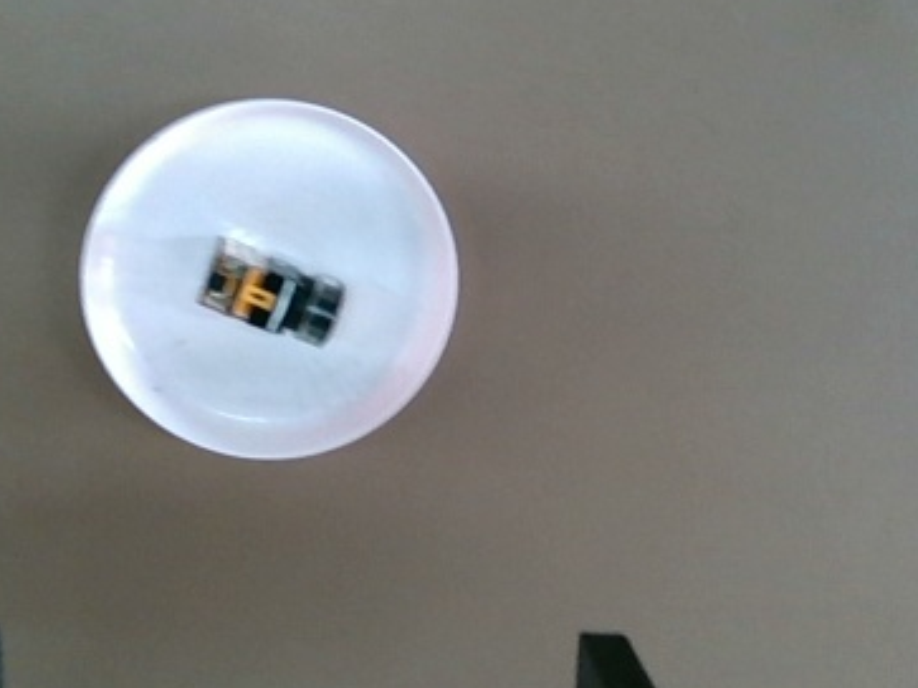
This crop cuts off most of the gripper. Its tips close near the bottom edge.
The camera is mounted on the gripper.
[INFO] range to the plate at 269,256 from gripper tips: 346 mm
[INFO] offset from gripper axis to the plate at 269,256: left: 33 mm and up: 42 mm
